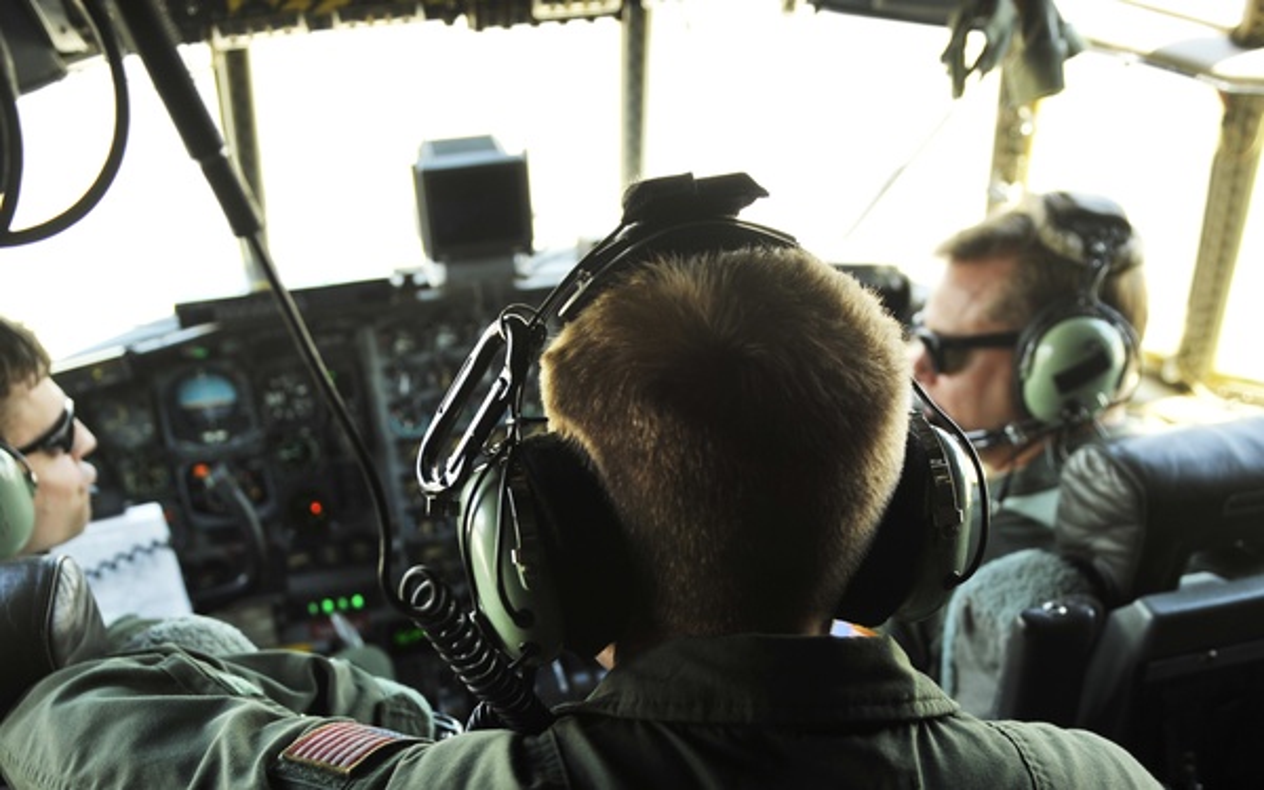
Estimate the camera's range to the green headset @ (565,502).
73 cm.

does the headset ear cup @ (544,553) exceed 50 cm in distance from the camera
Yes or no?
Yes.

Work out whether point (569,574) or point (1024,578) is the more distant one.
Point (1024,578).

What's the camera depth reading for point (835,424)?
70 cm.

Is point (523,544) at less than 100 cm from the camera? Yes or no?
Yes.

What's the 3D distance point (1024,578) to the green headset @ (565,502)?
42 cm.

